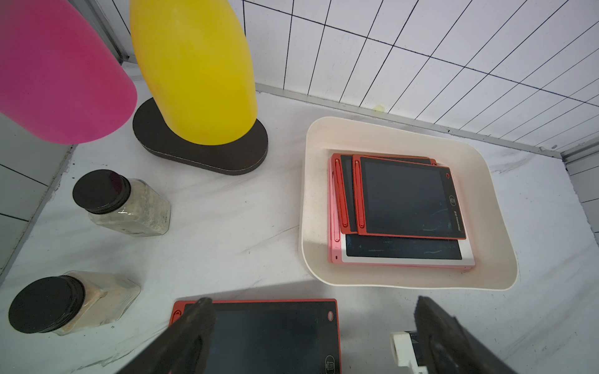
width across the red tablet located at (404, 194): 14.5 centimeters
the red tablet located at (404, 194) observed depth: 40.9 centimeters
